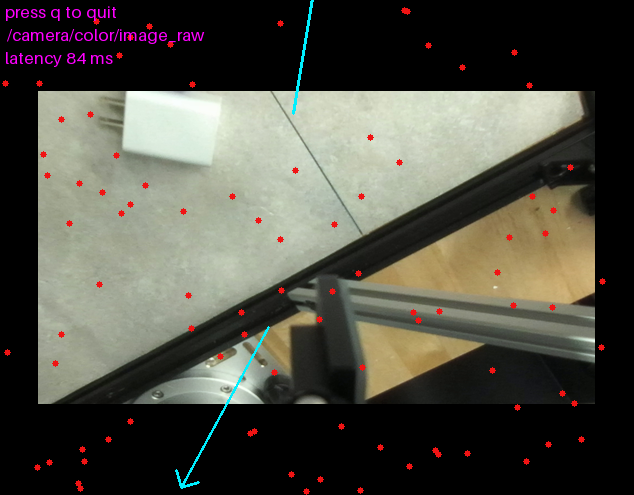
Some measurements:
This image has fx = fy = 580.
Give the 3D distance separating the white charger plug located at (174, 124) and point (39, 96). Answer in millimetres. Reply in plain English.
A string stretched from the white charger plug located at (174, 124) to point (39, 96) would measure 84 mm.
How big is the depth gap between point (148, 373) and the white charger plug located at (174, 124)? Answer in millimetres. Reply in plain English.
Seen from the camera, point (148, 373) lies further off than the white charger plug located at (174, 124) by about 124 mm.
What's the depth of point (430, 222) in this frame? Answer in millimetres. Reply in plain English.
Seen from the camera, point (430, 222) lies at a depth of 391 mm.
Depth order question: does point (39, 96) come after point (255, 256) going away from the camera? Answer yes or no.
No.
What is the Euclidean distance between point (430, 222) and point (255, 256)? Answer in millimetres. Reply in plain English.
The distance separating point (430, 222) and point (255, 256) is roughly 123 mm.
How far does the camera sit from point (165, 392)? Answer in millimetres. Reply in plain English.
Point (165, 392) sits 458 mm from the camera.
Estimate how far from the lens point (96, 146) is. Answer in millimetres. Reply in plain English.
The estimated depth of point (96, 146) from the camera is 356 mm.
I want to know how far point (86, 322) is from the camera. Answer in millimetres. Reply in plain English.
Along the camera's viewing axis, point (86, 322) is 422 mm out.
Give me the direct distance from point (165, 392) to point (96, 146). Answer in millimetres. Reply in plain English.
The estimated distance from point (96, 146) to point (165, 392) is 207 mm.
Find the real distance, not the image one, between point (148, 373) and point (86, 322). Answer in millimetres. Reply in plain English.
In the real scene, point (148, 373) and point (86, 322) are separated by 66 mm, point to point.
